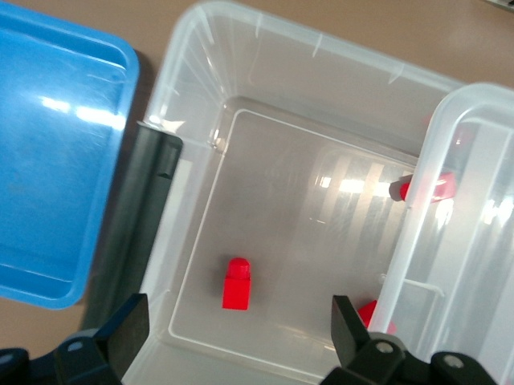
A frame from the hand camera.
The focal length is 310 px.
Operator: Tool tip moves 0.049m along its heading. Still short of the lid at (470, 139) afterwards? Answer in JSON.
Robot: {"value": true}
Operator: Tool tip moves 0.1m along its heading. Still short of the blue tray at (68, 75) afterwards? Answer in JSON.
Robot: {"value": true}
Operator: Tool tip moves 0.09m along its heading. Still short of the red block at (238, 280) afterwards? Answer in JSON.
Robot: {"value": true}
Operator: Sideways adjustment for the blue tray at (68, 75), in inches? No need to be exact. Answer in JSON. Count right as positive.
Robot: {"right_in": -9}
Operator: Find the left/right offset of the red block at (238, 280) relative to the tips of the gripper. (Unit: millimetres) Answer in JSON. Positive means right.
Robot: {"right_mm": -15}
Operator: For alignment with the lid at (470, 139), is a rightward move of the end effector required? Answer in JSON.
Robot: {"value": true}
